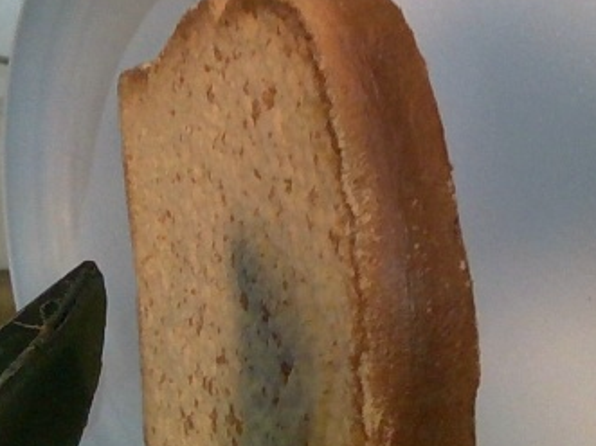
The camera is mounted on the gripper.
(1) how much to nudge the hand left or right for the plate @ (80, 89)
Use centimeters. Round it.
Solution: The side offset from the fingertips to the plate @ (80, 89) works out to 11 cm left.
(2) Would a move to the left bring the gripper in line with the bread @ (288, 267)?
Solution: Yes.
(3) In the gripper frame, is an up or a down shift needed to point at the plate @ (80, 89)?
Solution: To aim directly at the plate @ (80, 89), the end effector must shift, in its own frame, down.
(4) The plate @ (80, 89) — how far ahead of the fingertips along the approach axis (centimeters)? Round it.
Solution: For the fingertips to be even with the plate @ (80, 89), the arm must advance 17 cm.
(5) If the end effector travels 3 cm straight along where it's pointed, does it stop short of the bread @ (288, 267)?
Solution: No.
